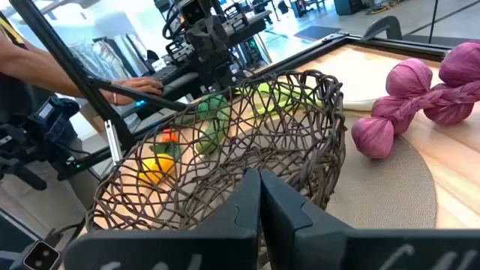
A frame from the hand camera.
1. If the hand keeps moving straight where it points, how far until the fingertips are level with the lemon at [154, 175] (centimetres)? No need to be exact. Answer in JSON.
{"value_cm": 32}
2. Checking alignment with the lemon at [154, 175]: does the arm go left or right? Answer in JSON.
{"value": "left"}
